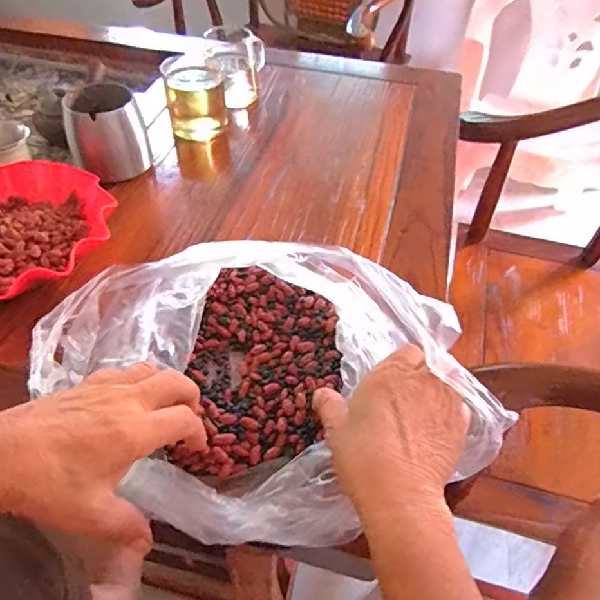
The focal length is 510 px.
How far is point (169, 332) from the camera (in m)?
0.31
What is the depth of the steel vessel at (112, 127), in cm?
58.6
